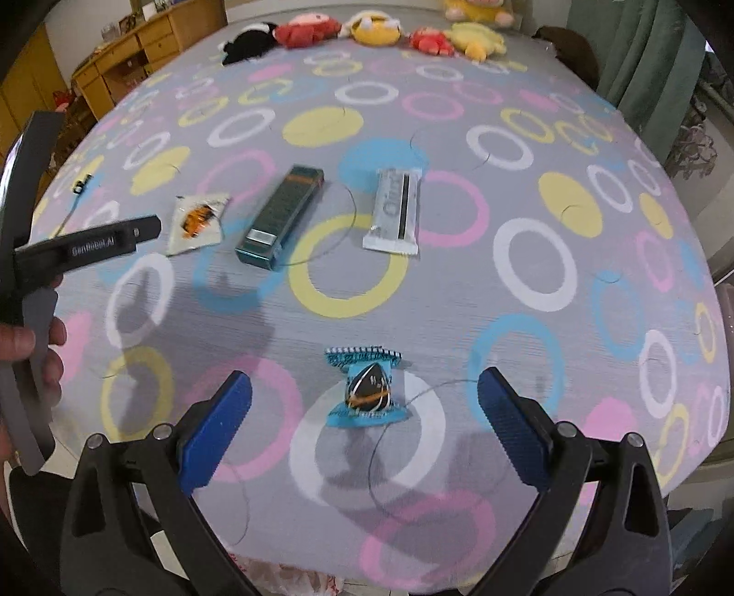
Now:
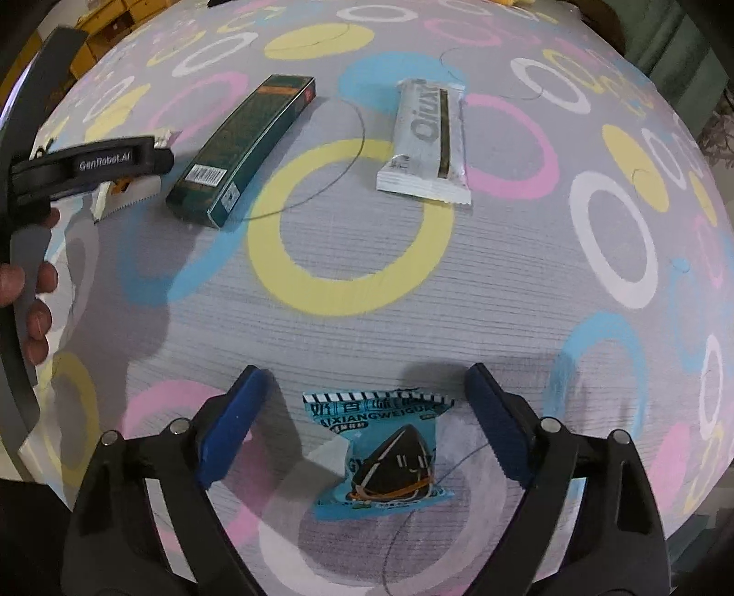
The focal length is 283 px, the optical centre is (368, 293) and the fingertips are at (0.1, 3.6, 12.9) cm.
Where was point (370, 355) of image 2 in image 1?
[360, 337]
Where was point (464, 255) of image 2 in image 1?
[413, 283]
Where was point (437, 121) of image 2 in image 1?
[399, 201]
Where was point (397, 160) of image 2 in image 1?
[374, 229]
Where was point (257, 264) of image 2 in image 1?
[295, 290]
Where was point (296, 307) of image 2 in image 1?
[319, 313]
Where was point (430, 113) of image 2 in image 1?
[395, 196]
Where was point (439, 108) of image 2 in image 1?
[402, 191]
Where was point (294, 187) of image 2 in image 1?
[315, 246]
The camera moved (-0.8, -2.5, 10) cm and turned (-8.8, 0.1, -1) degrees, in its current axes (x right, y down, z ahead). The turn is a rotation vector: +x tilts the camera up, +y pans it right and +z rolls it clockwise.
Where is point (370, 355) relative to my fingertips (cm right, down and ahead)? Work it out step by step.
Match in image 1: (360, 337)
Lens distortion: small
With the camera's turn undone = (360, 337) rotated by (8.8, -0.1, 1) degrees = (359, 293)
Shift in y = 293 − 355 = -62 px
Pixels from centre = 293 − 293 = 0 px
Depth = (focal length × move down − pixels from centre × move ahead) ÷ shift = (283 × (-2.5) − 0 × 10) ÷ (-62) = (-707.5 − 0) ÷ (-62) = -707.5 ÷ (-62) = 11.4 cm
Right of the camera = (x − centre x) × depth ÷ focal length = (370 − 368) × 11.4 ÷ 283 = 0.1 cm
Down from the camera = (y − centre y) × depth ÷ focal length = (355 − 293) × 11.4 ÷ 283 = 2.5 cm
Offset = (right, down, depth) − fingertips = (0.1, 2.5, 11.4) − (0.1, 3.6, 12.9) = (0.0, -1.1, -1.5) cm
Between the fingers? maybe
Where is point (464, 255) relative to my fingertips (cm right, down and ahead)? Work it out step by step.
Match in image 1: (413, 283)
Lens distortion: small
With the camera's turn undone = (413, 283) rotated by (8.8, -0.1, 1) degrees = (414, 240)
Shift in x = 414 − 464 = -50 px
Pixels from centre = 414 − 368 = 46 px
Depth = (focal length × move right − pixels from centre × move ahead) ÷ shift = (283 × (-0.8) − 46 × 10) ÷ (-50) = (-226.4 − 460) ÷ (-50) = -686.4 ÷ (-50) = 13.7 cm
Right of the camera ≈ 4.9 cm
Down from the camera ≈ -2.0 cm
Offset = (right, down, depth) − fingertips = (4.9, -2.0, 13.7) − (0.1, 3.6, 12.9) = (4.8, -5.6, 0.8) cm
Between the fingers? no
